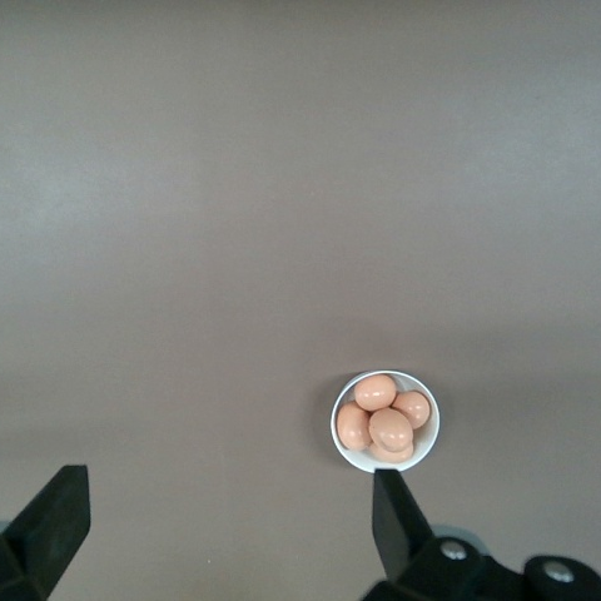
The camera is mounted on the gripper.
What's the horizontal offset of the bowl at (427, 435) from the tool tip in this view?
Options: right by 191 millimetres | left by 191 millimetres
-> right by 191 millimetres
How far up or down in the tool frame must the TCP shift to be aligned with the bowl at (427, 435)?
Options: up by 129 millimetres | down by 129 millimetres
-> down by 129 millimetres
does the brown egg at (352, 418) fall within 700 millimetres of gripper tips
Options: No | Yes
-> Yes
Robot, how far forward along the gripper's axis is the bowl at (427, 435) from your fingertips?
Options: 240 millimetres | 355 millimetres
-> 355 millimetres
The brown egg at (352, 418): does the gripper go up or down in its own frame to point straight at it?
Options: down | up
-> down
